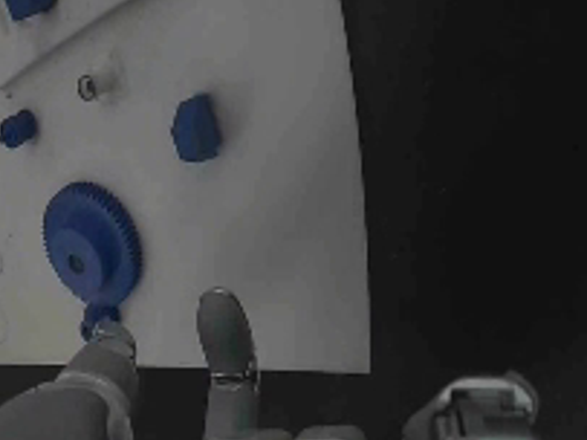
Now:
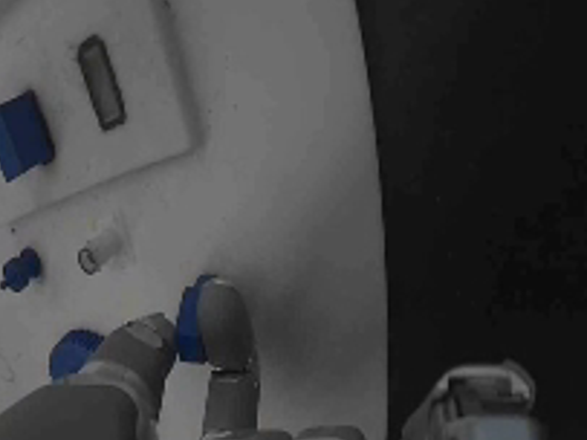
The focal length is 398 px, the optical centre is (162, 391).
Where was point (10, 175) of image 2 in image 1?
[16, 15]
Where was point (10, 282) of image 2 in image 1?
[6, 137]
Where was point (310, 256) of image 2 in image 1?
[285, 54]
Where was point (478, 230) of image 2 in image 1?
[424, 19]
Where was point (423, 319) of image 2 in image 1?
[388, 105]
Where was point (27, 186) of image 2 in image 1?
[28, 35]
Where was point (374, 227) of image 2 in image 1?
[337, 19]
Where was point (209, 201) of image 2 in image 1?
[196, 20]
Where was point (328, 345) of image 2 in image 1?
[306, 138]
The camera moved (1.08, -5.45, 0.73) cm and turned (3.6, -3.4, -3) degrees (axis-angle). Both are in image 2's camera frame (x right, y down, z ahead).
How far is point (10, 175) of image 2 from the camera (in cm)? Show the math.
Match in image 1: (16, 15)
Lens distortion: too large to triangulate
Depth by eye ~ 13.1 cm
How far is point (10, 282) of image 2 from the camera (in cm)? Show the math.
Match in image 1: (6, 137)
Lens distortion: too large to triangulate
Depth by eye ~ 18.4 cm
